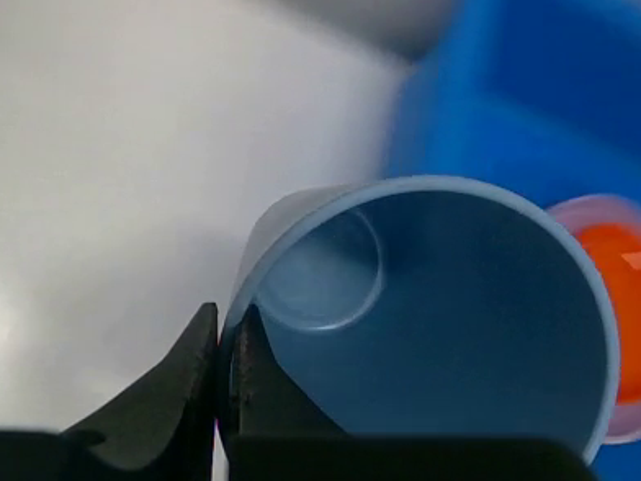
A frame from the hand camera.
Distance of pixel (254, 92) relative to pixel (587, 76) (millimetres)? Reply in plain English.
From pixel (587, 76) to pixel (254, 92) it is 261 millimetres.

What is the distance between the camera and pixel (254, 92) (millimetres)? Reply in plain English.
Pixel (254, 92) appears at a camera distance of 491 millimetres.

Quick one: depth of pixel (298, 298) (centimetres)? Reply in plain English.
Pixel (298, 298) lies at roughly 23.0 centimetres from the camera.

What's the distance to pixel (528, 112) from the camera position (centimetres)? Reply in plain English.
Pixel (528, 112) lies at roughly 58.5 centimetres from the camera.

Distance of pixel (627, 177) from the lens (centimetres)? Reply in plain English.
The distance from the camera to pixel (627, 177) is 62.9 centimetres.

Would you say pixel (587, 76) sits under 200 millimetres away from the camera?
No

